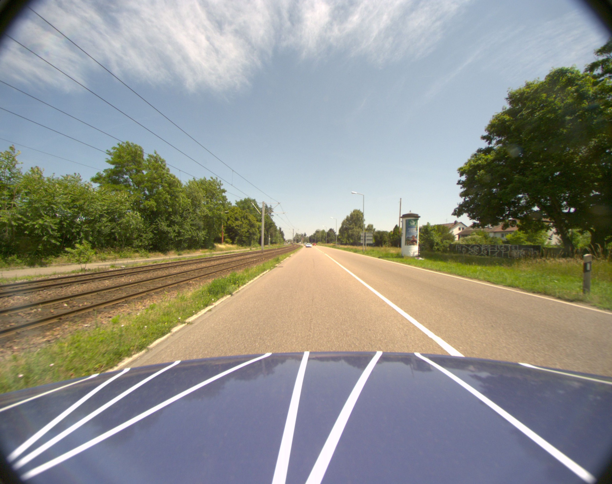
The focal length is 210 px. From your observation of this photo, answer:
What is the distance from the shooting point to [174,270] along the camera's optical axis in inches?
487

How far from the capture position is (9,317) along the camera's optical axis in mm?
4644

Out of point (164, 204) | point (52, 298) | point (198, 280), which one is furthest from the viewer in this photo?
point (164, 204)

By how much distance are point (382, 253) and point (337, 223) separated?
115ft

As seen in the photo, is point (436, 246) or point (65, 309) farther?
point (436, 246)

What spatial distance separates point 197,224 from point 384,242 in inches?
1571

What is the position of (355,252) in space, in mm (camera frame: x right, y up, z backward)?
(7146, -1258, -31603)

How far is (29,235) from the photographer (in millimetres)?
12408

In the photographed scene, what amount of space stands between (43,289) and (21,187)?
10.7 metres

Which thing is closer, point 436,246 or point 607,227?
point 607,227

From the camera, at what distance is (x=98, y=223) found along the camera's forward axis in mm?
18182

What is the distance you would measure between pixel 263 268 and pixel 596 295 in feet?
43.7

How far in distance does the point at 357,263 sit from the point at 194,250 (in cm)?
2461

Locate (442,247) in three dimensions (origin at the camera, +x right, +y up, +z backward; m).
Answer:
(21.25, -0.54, -33.85)

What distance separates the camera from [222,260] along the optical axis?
64.0 ft

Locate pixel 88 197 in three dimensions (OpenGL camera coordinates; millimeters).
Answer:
(-16335, 3485, -16025)

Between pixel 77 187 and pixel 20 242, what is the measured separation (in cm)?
519

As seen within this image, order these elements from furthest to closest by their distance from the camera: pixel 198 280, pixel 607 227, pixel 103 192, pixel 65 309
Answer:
pixel 103 192 → pixel 607 227 → pixel 198 280 → pixel 65 309

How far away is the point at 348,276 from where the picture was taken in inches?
409

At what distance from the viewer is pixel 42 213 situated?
506 inches

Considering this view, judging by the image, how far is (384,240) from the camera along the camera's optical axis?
51.1m

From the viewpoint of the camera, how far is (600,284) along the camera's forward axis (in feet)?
25.9

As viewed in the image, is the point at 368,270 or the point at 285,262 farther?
the point at 285,262
